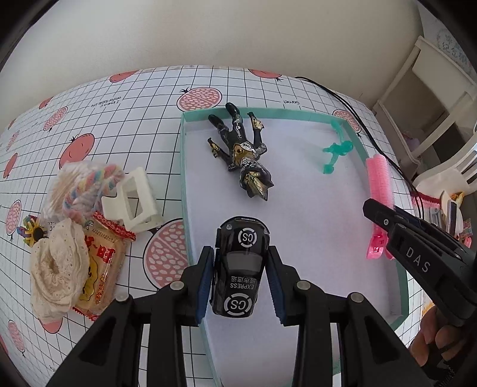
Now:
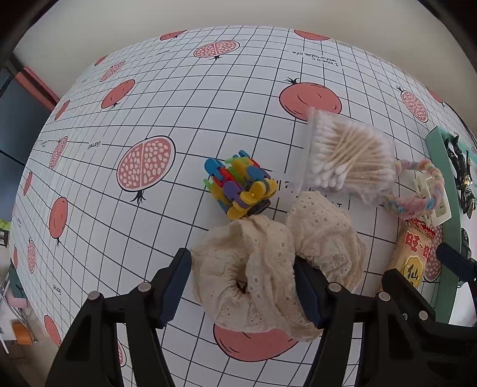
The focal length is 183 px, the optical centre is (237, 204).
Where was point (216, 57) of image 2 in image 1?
[50, 129]
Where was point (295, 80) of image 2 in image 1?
[75, 137]
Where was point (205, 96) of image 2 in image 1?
[35, 168]
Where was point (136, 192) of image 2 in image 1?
[10, 235]
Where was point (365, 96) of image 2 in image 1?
[121, 124]
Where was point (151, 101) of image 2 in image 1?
[19, 173]
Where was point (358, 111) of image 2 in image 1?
[104, 144]
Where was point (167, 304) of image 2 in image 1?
on the gripper
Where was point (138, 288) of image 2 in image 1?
on the gripper
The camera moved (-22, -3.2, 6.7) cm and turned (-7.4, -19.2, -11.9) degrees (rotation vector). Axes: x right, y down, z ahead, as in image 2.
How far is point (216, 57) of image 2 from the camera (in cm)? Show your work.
In image 1: (50, 129)
Lens distortion: too large to triangulate
Depth by eye ~ 19.9 cm
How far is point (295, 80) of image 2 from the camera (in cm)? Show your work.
In image 1: (75, 137)
Lens distortion: too large to triangulate
Depth by eye ~ 17.0 cm
